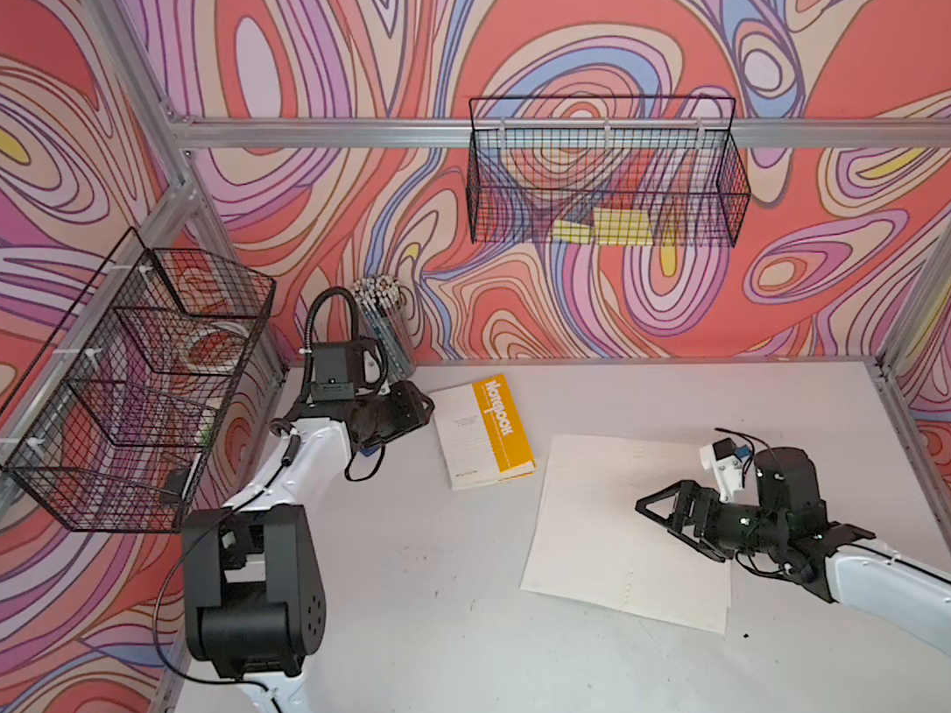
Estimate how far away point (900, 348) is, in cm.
122.0
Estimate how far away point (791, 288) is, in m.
1.144
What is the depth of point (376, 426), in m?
0.821
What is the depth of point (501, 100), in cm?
89.9
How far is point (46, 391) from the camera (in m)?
0.678
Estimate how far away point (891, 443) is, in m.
1.119
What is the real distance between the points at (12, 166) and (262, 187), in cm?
35.4
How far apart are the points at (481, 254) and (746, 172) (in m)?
0.444
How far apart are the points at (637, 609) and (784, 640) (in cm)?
20.5
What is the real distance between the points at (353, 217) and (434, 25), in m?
0.318
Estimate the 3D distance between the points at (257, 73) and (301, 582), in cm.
71.6
